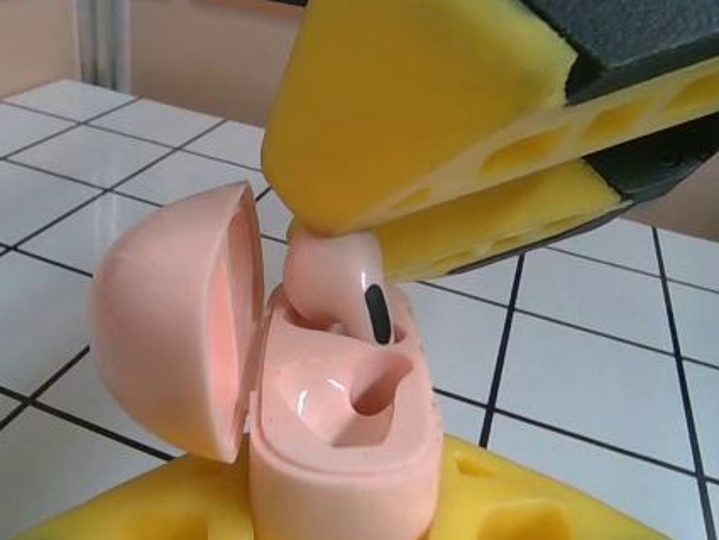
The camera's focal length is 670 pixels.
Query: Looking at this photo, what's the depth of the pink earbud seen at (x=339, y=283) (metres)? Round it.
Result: 0.08 m
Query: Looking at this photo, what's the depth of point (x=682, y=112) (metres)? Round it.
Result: 0.09 m
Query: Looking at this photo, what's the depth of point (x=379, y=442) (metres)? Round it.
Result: 0.07 m
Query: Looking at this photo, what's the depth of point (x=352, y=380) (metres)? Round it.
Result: 0.08 m
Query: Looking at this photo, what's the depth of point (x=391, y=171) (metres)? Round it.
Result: 0.08 m
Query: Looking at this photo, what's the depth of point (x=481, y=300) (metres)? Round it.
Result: 0.44 m
